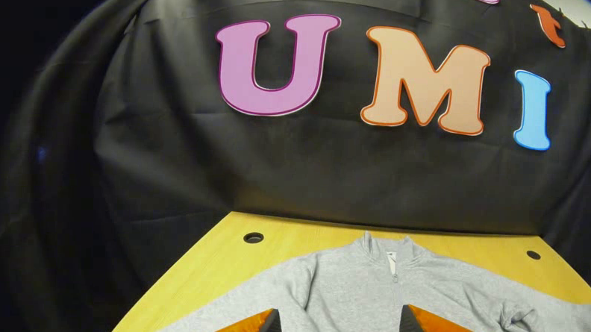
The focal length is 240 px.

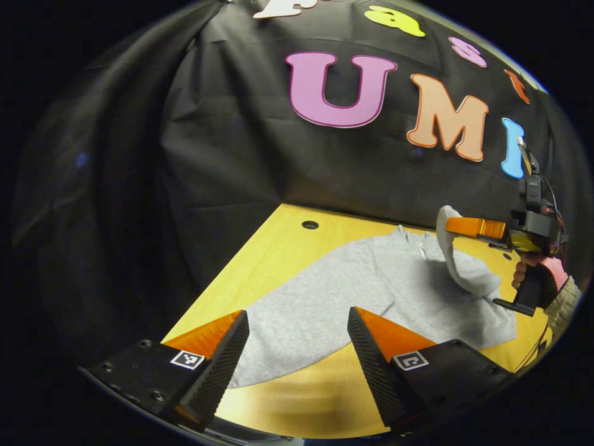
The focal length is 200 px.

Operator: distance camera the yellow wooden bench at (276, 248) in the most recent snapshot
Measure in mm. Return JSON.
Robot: {"result_mm": 493}
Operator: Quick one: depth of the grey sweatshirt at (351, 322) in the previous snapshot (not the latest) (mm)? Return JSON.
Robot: {"result_mm": 299}
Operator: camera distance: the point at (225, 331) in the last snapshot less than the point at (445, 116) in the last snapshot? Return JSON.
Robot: {"result": true}
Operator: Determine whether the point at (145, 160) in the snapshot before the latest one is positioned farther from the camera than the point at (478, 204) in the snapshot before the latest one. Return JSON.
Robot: {"result": true}
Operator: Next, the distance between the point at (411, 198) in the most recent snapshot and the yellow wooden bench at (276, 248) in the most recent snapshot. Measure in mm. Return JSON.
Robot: {"result_mm": 480}
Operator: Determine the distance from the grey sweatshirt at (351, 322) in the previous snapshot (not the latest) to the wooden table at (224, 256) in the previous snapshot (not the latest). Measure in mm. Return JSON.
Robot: {"result_mm": 331}
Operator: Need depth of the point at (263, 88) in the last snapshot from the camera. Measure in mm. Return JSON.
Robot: {"result_mm": 490}
